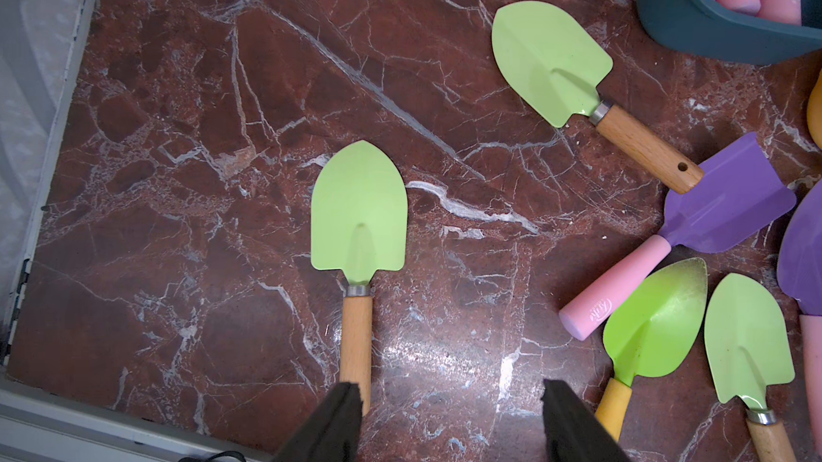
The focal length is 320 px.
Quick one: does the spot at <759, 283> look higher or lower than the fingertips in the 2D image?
The spot at <759, 283> is higher in the 2D image.
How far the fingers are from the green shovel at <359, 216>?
Around 0.18 m to the green shovel at <359, 216>.
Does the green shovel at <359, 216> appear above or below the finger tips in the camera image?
In the camera image, the green shovel at <359, 216> is above the finger tips.
